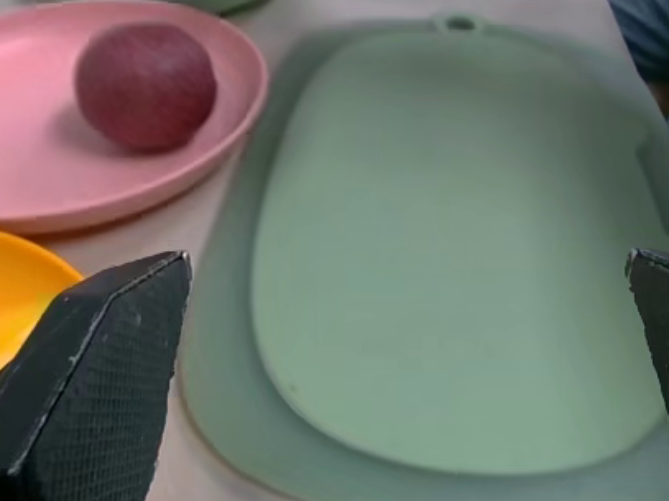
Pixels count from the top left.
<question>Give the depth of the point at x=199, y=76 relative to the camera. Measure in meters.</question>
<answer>0.298 m</answer>
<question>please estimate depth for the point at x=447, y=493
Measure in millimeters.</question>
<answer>196 mm</answer>
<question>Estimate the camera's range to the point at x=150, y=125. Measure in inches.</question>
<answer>11.4 in</answer>
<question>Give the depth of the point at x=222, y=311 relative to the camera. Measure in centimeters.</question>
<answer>24.7 cm</answer>
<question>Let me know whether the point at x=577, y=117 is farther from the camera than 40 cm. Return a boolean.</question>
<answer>false</answer>
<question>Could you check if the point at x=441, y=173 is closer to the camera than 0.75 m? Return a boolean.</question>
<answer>true</answer>
